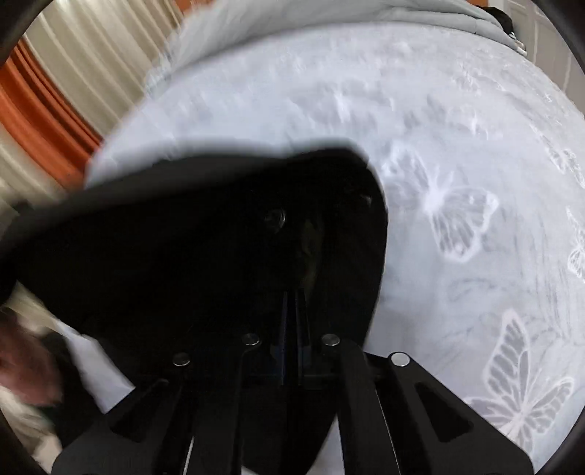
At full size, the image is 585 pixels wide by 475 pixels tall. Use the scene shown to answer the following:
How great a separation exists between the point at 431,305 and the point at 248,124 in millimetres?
303

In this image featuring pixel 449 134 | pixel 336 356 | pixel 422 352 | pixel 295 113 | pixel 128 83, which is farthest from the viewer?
pixel 128 83

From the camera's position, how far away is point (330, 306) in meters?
0.133

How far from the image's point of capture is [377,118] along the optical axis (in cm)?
21.8

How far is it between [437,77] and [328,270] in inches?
14.24

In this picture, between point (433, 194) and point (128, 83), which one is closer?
point (433, 194)

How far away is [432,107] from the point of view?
8.02 inches

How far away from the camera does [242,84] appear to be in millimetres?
386

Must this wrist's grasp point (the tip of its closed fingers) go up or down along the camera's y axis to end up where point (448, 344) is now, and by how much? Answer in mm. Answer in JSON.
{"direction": "down", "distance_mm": 30}

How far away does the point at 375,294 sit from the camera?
0.133m

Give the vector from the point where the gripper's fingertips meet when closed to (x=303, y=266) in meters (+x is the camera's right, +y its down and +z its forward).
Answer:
(0.007, -0.020, 0.019)

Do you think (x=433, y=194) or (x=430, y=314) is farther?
(x=433, y=194)

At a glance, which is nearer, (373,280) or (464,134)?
(373,280)

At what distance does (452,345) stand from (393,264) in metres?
0.072

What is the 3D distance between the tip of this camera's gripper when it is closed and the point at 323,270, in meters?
0.030

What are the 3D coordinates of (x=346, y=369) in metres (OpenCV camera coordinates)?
(0.018, 0.041, 0.063)

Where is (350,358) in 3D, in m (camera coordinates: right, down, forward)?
(0.020, 0.040, 0.068)

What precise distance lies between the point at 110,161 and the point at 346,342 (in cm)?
74.9

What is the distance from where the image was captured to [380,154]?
193 millimetres

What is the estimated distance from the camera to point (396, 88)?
0.238 metres

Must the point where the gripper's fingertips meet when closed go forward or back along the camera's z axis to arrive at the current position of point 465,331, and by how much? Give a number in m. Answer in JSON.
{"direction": "back", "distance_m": 0.023}

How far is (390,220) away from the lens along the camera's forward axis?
0.529ft

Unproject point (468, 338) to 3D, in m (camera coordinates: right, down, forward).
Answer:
(0.117, 0.064, 0.103)

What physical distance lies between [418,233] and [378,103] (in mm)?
184

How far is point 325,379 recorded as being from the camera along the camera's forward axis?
65 millimetres

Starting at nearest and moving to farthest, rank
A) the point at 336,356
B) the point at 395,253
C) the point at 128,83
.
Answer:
the point at 336,356, the point at 395,253, the point at 128,83

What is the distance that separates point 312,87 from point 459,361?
1.231ft
